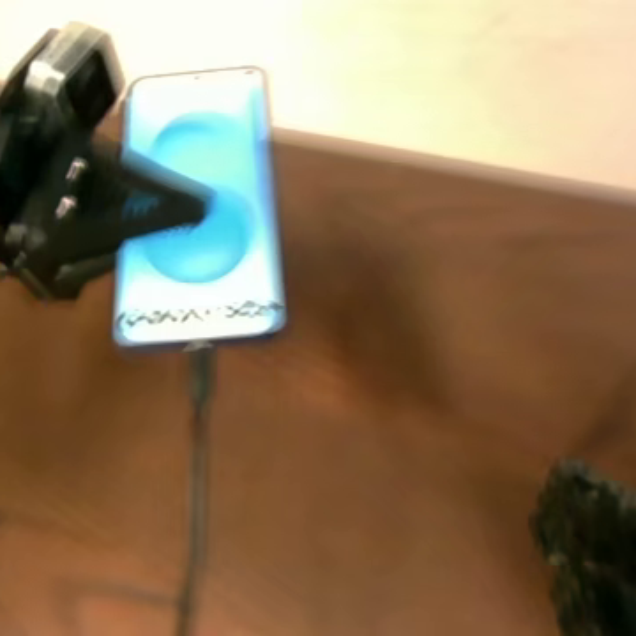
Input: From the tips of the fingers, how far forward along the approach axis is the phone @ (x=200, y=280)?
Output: 0.160 m more.
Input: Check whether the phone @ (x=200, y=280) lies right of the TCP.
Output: nope
